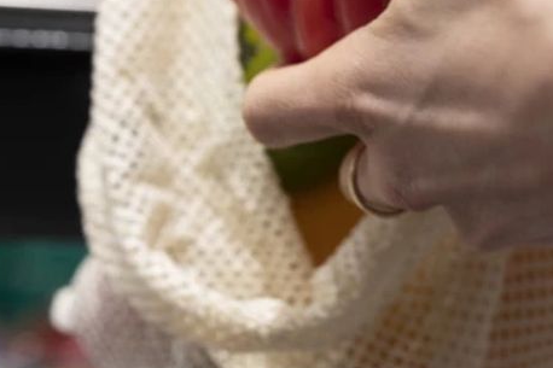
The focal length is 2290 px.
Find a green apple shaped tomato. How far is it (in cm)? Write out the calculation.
Position in the image: (306, 152)
Endpoints: (239, 24), (320, 184)
Size in pixels = sqrt((320 - 239)^2 + (184 - 24)^2) = 179 px
True size: about 6.2 cm
Depth = focal length * true size / size in pixels = 2290 * 6.2 / 179 = 79.3 cm
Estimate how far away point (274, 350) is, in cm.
77.0
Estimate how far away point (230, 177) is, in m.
0.796
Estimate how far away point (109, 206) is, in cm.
79.3
